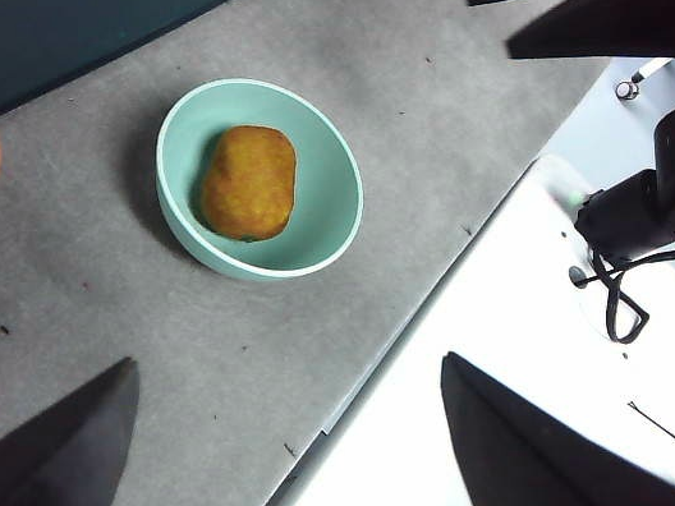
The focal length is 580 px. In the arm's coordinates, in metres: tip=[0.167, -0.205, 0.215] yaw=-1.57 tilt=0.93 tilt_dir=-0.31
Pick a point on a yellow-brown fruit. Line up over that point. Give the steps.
Yellow-brown fruit: at (247, 180)
Spot straight below the gripper: (142, 478)
Error right in the picture ≈ 0.030 m
Error up in the picture ≈ 0.148 m
Picture right, in the arm's axes = (cos(yaw), sin(yaw)) = (cos(-1.57), sin(-1.57)) = (0.001, -1.000)
Picture up, in the arm's axes = (-sin(yaw), cos(yaw)) = (1.000, 0.001)
Move = error right × picture right + error up × picture up = 0.030 × (0.001, -1.000) + 0.148 × (1.000, 0.001) = (0.148, -0.030) m
Target = tip + move = (0.167, -0.205) + (0.148, -0.030) = (0.315, -0.235) m
Distance to move = √(0.148² + (-0.030)²) = 0.151 m
Lined up to begin with (within 0.02 m)? 0.151 ≥ 0.02, so no
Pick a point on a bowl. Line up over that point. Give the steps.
Bowl: at (182, 136)
Spot straight below the gripper: (142, 478)
Error right in the picture ≈ -0.007 m (measured parallel to the ground, though from here the point appears right of the landing spot)
Error up in the picture ≈ 0.176 m
Picture right, in the arm's axes = (cos(yaw), sin(yaw)) = (cos(-1.57), sin(-1.57)) = (0.001, -1.000)
Picture up, in the arm's axes = (-sin(yaw), cos(yaw)) = (1.000, 0.001)
Move = error right × picture right + error up × picture up = -0.007 × (0.001, -1.000) + 0.176 × (1.000, 0.001) = (0.176, 0.007) m
Target = tip + move = (0.167, -0.205) + (0.176, 0.007) = (0.343, -0.198) m
Distance to move = √(0.176² + 0.007²) = 0.176 m
Lined up to begin with (within 0.02 m)? 0.176 ≥ 0.02, so no
